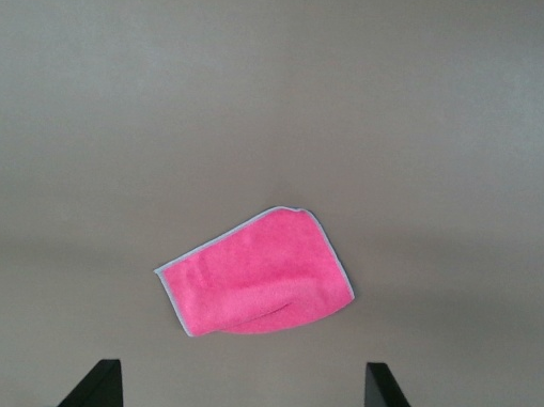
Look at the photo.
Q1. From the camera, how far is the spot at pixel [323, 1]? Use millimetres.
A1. 515

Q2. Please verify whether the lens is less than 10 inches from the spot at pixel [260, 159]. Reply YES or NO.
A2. NO

